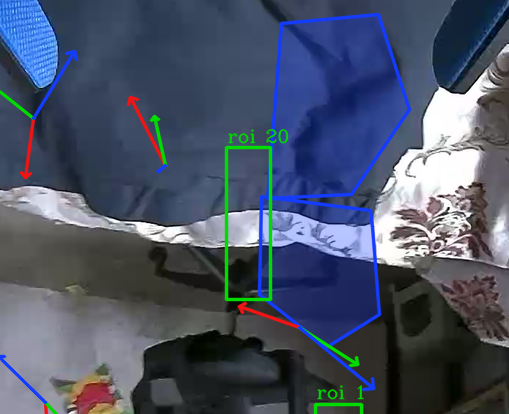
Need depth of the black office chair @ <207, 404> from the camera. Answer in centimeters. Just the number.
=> 97.3
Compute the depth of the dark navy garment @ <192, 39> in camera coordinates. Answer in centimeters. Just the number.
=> 25.5
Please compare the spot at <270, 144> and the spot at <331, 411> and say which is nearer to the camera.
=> spot at <270, 144>
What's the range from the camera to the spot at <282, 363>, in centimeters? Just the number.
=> 107.2
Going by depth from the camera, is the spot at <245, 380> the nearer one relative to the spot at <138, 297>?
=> yep
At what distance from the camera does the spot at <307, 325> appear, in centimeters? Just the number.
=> 194.6
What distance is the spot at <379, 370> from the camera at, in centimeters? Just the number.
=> 182.8
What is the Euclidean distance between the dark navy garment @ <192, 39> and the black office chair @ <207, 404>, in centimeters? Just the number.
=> 91.6
